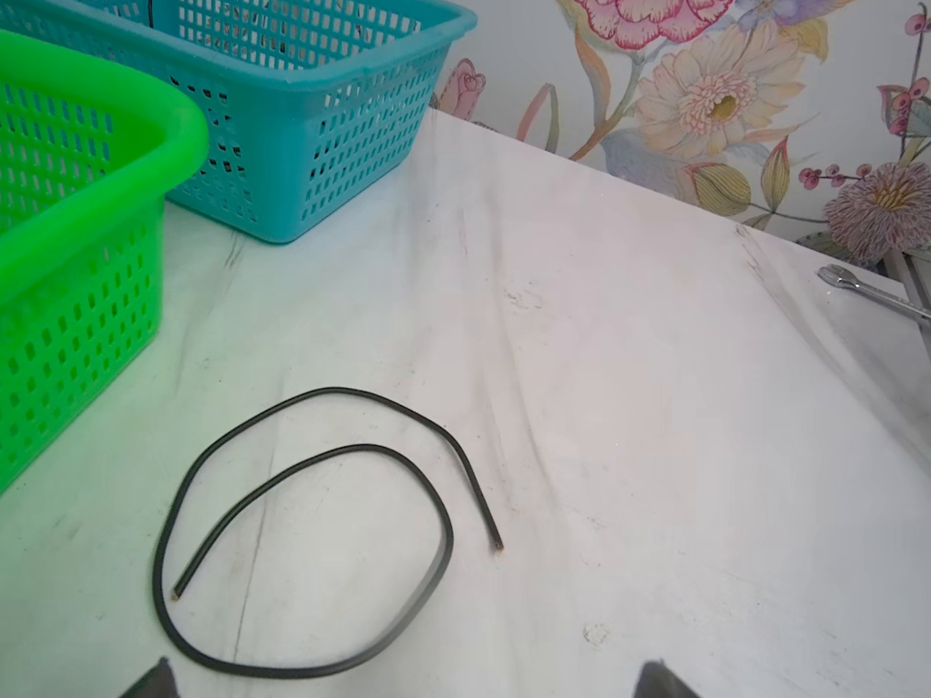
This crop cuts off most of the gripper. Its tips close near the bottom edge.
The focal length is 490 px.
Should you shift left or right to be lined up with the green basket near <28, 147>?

left

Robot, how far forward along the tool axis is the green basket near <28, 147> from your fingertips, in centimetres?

20.4

